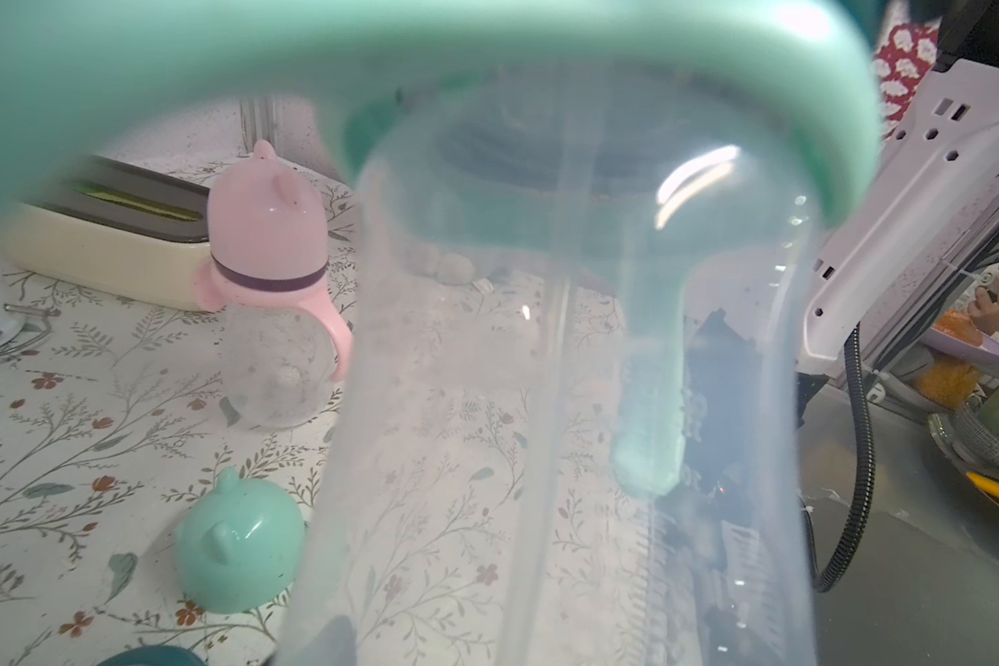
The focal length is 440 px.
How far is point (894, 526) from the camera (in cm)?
47.6
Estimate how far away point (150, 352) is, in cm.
37.2
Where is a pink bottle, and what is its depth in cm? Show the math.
Location: (288, 338)
Edges: (241, 161), (296, 425)
Size in the image = sqrt((296 - 241)^2 + (425 - 161)^2) = 270 px
Physical size ≈ 18.3 cm
Distance from the camera = focal length * physical size / size in the image = 440 * 18.3 / 270 = 29.8 cm
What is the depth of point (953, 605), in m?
0.416
